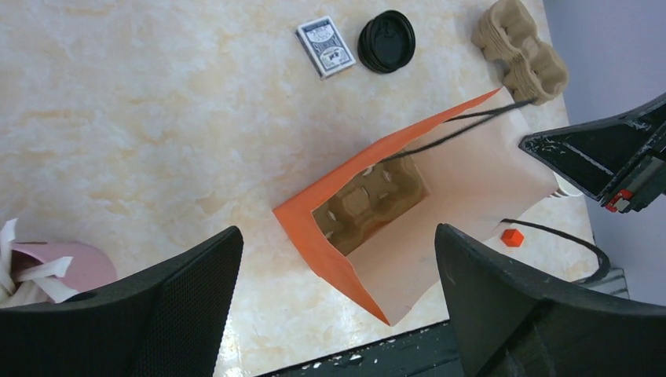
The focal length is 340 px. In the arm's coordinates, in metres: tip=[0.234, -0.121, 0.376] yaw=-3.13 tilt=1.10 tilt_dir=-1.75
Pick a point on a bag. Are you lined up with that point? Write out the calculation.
Bag: pixel (371, 211)
Going straight down, the gripper lands at: (246, 248)
Error right in the image ≈ 0.173 m
Error up in the image ≈ 0.057 m
Image right, in the arm's axes = (cos(yaw), sin(yaw)) = (cos(-3.13), sin(-3.13)) = (-1.000, -0.012)
Image up, in the arm's axes = (-sin(yaw), cos(yaw)) = (0.012, -1.000)
Move = error right × image right + error up × image up = 0.173 × (-1.000, -0.012) + 0.057 × (0.012, -1.000) = (-0.172, -0.059) m
Target = tip + move = (0.234, -0.121) + (-0.172, -0.059) = (0.062, -0.180) m
Length of the move = √((-0.172)² + (-0.059)²) = 0.182 m
Lined up (within 0.02 m)? 0.182 ≥ 0.02, so no
